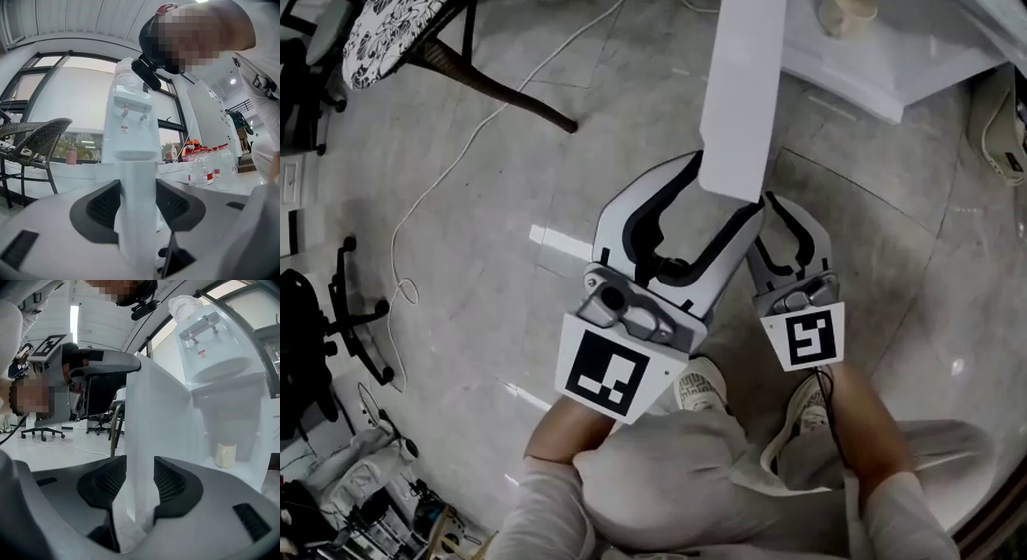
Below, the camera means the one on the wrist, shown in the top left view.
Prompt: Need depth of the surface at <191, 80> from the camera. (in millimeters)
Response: 2100

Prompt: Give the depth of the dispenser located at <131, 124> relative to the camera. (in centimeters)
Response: 45.5

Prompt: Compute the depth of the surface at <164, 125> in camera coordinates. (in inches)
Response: 56.8

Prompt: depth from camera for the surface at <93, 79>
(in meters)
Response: 1.134

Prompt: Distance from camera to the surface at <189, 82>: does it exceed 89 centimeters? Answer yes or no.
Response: Yes

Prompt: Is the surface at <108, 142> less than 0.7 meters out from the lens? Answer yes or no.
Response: Yes

